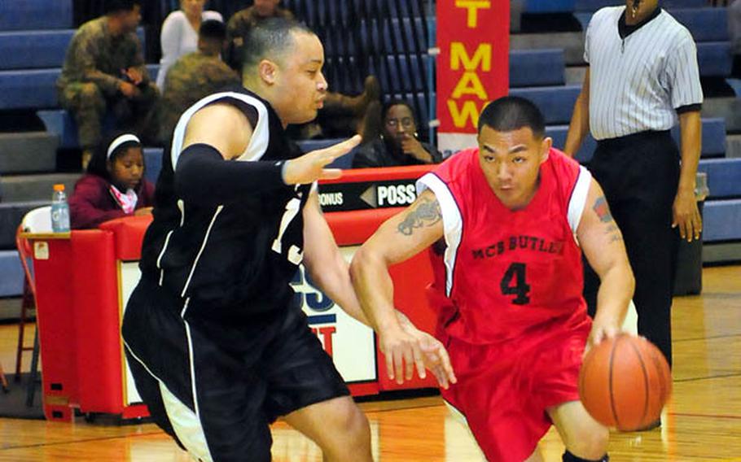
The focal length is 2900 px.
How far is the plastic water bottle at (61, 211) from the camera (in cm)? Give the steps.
Edge pixels: (58, 183), (61, 232)
Physical size ≈ 25.4 cm
Apparent size = sqrt((61 - 58)^2 + (232 - 183)^2) = 49 px
Distance = focal length * physical size / apparent size = 2900 * 25.4 / 49 = 1503.3 cm
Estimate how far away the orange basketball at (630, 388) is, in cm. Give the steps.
Edge pixels: (625, 333), (625, 431)
Physical size ≈ 29.0 cm
Apparent size = 431 - 333 = 98 px
Distance = focal length * physical size / apparent size = 2900 * 29.0 / 98 = 858.2 cm
